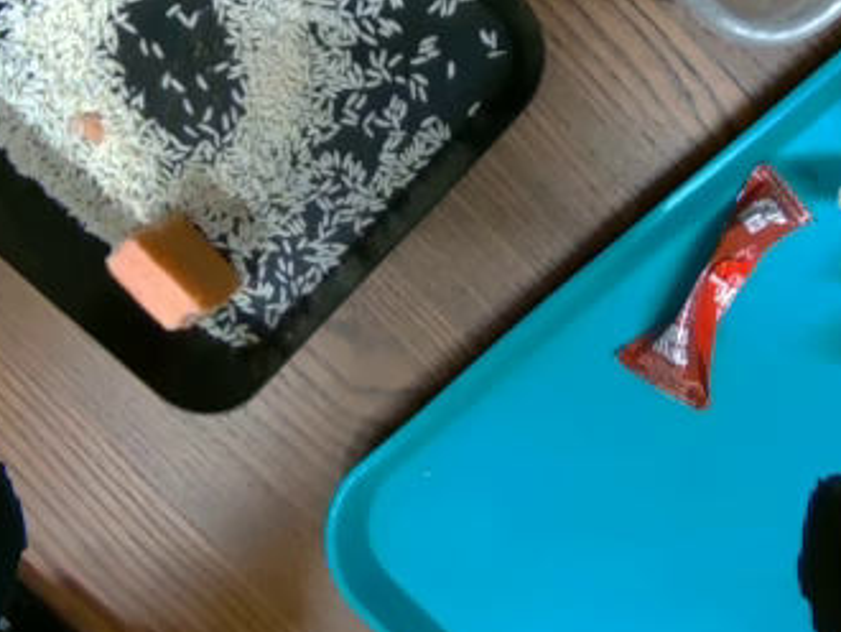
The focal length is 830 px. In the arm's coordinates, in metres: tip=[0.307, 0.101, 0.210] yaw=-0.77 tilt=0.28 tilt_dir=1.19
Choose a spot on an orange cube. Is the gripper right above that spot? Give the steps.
Orange cube: at (169, 266)
Spot straight below the gripper: (473, 188)
Gap right in the picture ≈ -0.104 m
Gap up in the picture ≈ -0.024 m
Picture right, in the arm's axes = (cos(yaw), sin(yaw)) = (cos(-0.77), sin(-0.77)) = (0.718, -0.696)
Picture up, in the arm's axes = (-sin(yaw), cos(yaw)) = (0.696, 0.718)
Move = gap right × picture right + gap up × picture up = -0.104 × (0.718, -0.696) + (-0.024) × (0.696, 0.718) = (-0.091, 0.055) m
Target = tip + move = (0.307, 0.101) + (-0.091, 0.055) = (0.216, 0.156) m
Distance to move = √((-0.091)² + 0.055²) = 0.106 m
Lined up (within 0.02 m)? 0.106 ≥ 0.02, so no
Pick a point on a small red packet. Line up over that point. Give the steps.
Small red packet: at (668, 360)
Spot straight below the gripper: (473, 188)
Gap right in the picture ≈ 0.071 m
Gap up in the picture ≈ -0.055 m
Picture right, in the arm's axes = (cos(yaw), sin(yaw)) = (cos(-0.77), sin(-0.77)) = (0.718, -0.696)
Picture up, in the arm's axes = (-sin(yaw), cos(yaw)) = (0.696, 0.718)
Move = gap right × picture right + gap up × picture up = 0.071 × (0.718, -0.696) + (-0.055) × (0.696, 0.718) = (0.013, -0.089) m
Target = tip + move = (0.307, 0.101) + (0.013, -0.089) = (0.320, 0.012) m
Distance to move = √(0.013² + (-0.089)²) = 0.090 m
Lined up already (within 0.02 m)? 0.090 ≥ 0.02, so no
